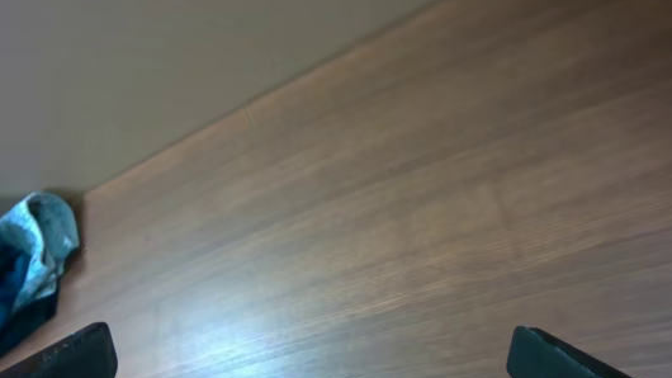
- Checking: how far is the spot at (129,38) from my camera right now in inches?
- 19.9 in
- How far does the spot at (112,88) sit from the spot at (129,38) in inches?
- 3.8 in
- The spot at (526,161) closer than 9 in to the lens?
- no
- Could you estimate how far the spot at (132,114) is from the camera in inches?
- 24.4 in
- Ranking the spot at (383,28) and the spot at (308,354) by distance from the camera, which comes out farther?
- the spot at (383,28)
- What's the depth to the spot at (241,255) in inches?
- 21.7 in
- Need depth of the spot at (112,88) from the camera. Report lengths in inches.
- 22.3 in
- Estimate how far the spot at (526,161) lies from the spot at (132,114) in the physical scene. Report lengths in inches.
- 21.7 in
